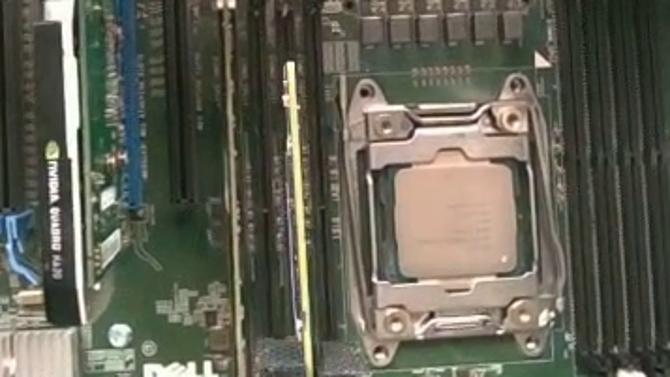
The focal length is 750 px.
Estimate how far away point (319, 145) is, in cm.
26.7
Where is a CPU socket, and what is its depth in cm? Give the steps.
Position in the image: (455, 252)
Opposite edges: (444, 106), (459, 337)
Apparent size = √((459 - 444)² + (337 - 106)²) = 231 px
Real size ≈ 8.2 cm
Distance = focal length · real size / apparent size = 750 · 8.2 / 231 = 26.6 cm
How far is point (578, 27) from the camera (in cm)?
27.6
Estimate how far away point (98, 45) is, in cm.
21.6
